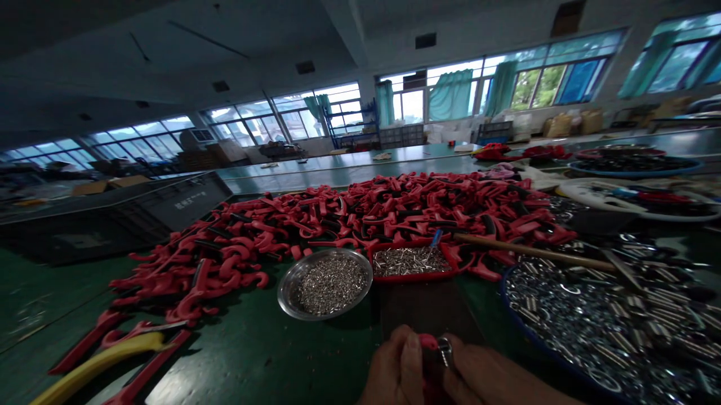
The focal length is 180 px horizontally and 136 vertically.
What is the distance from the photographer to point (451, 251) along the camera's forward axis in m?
0.395

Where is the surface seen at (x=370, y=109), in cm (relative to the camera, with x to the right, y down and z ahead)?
(13.9, -343.4, 472.9)

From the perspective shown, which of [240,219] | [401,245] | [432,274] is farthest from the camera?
[240,219]

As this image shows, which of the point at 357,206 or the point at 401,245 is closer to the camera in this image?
the point at 401,245

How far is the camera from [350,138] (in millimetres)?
5619

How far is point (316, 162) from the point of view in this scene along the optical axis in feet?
21.136

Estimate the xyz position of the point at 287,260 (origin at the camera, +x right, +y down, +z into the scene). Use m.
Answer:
(-0.218, 0.205, 0.485)

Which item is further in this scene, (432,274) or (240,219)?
(240,219)

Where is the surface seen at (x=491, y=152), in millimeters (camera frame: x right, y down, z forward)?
(844, -466, 1169)

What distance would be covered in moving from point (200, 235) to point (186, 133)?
27.211 ft

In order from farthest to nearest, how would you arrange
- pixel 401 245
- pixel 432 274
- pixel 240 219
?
1. pixel 240 219
2. pixel 401 245
3. pixel 432 274

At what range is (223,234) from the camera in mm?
493

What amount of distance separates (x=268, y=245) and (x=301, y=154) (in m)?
7.078

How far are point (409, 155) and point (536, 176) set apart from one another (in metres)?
5.667

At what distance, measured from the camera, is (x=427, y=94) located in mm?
4929

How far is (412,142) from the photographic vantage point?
501.7 centimetres

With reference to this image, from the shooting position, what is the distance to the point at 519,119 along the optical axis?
14.557 feet

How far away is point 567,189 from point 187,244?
115.3 cm

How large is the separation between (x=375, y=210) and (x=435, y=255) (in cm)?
25.6

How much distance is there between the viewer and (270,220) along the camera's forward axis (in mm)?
583

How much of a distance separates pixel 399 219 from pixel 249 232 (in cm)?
46.4

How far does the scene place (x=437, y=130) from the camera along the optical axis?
5.053 meters
